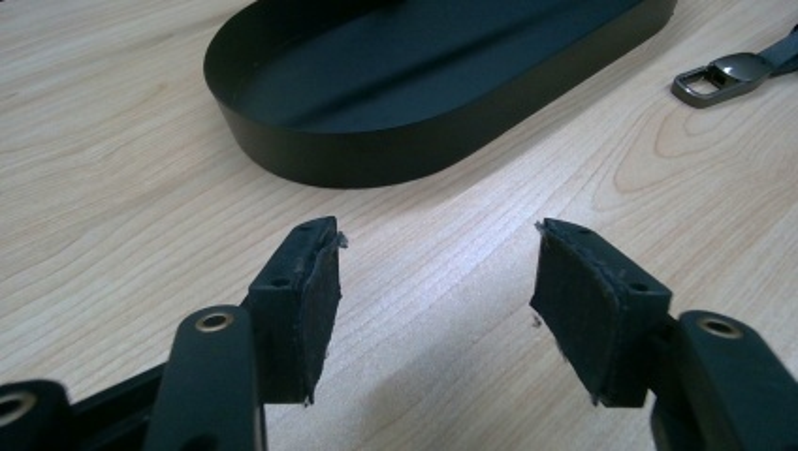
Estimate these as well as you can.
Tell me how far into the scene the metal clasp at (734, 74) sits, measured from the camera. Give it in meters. Around 0.190 m.
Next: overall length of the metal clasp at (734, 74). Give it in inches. Around 1.8 in.
